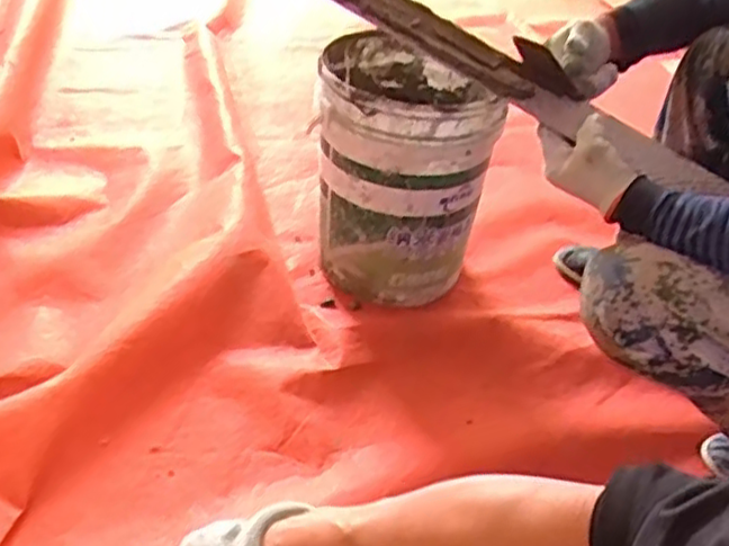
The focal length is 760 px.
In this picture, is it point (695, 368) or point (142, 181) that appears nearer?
point (695, 368)

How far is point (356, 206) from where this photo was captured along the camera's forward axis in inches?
47.14

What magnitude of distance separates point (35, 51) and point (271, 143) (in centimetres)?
64.3

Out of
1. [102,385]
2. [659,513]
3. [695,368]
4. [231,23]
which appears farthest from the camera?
[231,23]

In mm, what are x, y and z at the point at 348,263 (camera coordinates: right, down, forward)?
(-28, -15, 1292)

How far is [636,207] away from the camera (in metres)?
0.831

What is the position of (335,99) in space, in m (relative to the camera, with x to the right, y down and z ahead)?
(-0.042, -0.253, 1.116)

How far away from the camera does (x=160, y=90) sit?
188.3cm

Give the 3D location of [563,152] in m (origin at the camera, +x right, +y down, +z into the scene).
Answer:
(0.224, -0.136, 0.864)

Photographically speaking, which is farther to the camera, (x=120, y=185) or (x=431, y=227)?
(x=120, y=185)

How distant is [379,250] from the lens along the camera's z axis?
1222mm

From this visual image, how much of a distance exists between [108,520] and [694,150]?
980 mm

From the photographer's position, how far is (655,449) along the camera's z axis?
109.7cm

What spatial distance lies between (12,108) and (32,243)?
382 mm

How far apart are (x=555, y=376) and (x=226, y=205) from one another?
0.667 m

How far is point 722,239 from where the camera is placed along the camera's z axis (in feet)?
2.462

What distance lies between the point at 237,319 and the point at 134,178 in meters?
0.502

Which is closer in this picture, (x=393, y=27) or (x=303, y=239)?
(x=393, y=27)

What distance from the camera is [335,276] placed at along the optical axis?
133.3 cm

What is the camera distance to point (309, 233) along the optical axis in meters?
1.467

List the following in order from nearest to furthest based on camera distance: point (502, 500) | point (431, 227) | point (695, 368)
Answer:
1. point (502, 500)
2. point (695, 368)
3. point (431, 227)

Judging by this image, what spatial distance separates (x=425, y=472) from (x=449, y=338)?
0.295 metres

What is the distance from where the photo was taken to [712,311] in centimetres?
78.7
